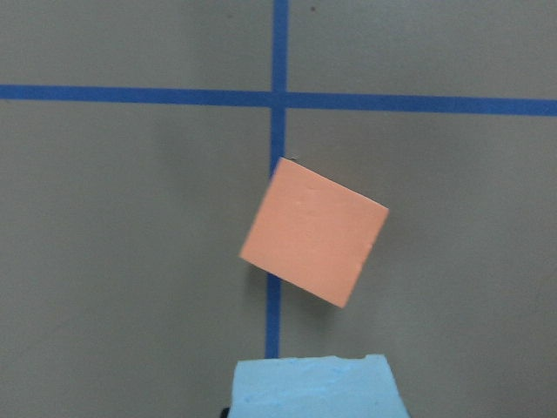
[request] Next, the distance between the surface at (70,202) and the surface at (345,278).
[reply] 20.2 cm
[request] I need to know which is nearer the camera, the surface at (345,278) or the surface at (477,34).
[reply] the surface at (345,278)
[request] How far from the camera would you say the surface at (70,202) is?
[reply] 28.5 cm
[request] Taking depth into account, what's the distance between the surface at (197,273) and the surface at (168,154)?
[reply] 8.5 cm
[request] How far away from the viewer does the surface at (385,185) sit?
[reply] 26.1 cm
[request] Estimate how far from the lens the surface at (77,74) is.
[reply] 27.5 cm
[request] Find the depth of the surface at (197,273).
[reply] 28.0 cm
